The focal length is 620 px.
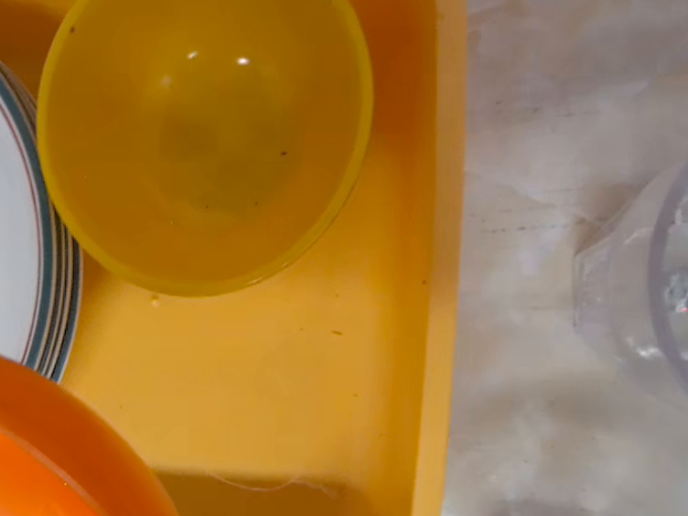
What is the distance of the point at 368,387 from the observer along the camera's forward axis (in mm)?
244

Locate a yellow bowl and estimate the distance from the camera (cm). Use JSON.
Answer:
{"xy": [205, 103], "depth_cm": 24.2}

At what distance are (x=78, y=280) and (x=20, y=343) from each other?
3.1cm

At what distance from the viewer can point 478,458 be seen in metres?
0.244

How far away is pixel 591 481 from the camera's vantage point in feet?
0.797

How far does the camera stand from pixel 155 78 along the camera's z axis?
0.759 feet

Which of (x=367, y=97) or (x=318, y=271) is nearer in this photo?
(x=367, y=97)

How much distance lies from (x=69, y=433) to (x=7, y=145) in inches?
7.09

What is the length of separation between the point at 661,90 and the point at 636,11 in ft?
0.093

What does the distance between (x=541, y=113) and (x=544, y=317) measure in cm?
7.2

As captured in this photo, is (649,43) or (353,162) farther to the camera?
(649,43)

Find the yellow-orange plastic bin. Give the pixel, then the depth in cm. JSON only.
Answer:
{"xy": [270, 398], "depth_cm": 24.6}

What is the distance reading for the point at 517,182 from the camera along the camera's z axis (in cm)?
25.4

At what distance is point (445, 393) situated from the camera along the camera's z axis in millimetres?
177

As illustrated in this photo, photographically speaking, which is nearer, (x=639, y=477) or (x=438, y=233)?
(x=438, y=233)

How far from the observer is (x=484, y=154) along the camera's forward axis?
0.256m

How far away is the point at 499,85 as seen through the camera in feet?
0.846

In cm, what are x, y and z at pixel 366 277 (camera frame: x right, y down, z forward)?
(0.6, 0.8, 24.9)

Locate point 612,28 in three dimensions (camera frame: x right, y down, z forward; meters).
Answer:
(0.094, -0.076, 0.259)
